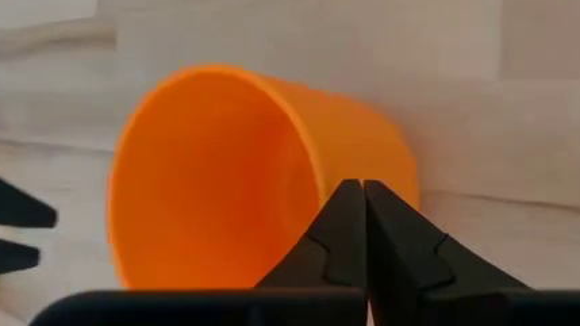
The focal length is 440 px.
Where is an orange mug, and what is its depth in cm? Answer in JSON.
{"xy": [244, 144], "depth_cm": 19.8}
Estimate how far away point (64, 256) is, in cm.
31.5
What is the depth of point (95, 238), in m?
0.299
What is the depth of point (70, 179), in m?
0.316
